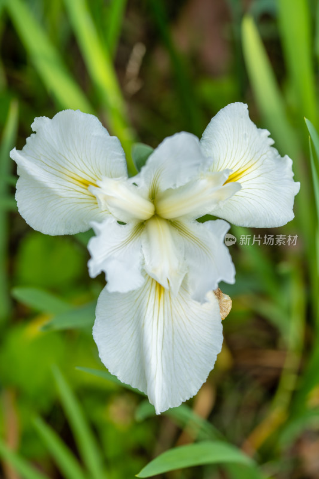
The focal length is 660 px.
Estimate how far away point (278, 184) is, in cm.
23.8
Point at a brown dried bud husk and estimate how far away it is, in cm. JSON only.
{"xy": [223, 303], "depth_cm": 24.0}
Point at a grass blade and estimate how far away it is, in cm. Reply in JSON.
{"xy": [267, 88], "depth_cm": 35.9}
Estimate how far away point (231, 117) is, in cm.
23.1
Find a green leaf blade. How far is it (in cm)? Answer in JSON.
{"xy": [40, 300], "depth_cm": 31.0}
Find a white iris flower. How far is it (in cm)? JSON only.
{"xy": [154, 235], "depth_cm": 23.7}
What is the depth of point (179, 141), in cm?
21.6
